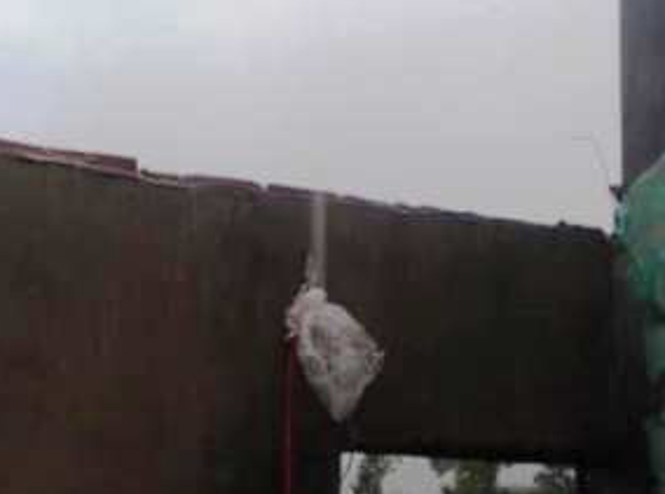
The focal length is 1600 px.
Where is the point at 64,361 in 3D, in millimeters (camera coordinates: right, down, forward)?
(-782, 335, 4695)

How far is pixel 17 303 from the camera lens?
4.66 meters

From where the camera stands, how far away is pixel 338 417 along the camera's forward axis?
5.07m

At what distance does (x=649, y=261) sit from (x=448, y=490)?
83.5 ft

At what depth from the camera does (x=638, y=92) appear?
5.64 meters

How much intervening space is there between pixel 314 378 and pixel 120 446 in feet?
2.17

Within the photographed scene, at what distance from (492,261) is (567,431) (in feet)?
2.11

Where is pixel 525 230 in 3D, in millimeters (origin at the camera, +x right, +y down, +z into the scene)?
(669, -57, 5547)

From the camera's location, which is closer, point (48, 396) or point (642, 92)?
point (48, 396)

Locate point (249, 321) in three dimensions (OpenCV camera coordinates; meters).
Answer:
(-0.26, 0.23, 5.01)

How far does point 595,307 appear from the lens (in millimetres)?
5632

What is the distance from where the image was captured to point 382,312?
5.23 m

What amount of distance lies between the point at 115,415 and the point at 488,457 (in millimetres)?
1371

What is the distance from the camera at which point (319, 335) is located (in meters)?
5.06

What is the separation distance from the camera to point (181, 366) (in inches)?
192

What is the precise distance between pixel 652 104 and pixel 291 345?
1.56 metres

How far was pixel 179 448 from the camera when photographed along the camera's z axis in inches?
191

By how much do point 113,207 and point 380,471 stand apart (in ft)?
63.0

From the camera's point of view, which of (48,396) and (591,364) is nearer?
(48,396)

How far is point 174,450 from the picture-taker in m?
4.83
